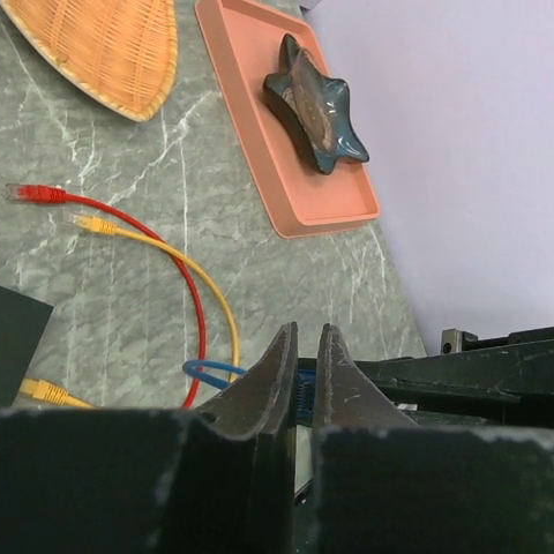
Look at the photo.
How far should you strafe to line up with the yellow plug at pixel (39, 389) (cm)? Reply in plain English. Looks like 20.2 centimetres to the left.
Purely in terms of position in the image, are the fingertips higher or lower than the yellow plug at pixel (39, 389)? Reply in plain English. In the image, the fingertips appear higher than the yellow plug at pixel (39, 389).
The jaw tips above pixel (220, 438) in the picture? Yes.
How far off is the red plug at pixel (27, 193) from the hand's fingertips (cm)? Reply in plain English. My estimate: 32.3 centimetres.
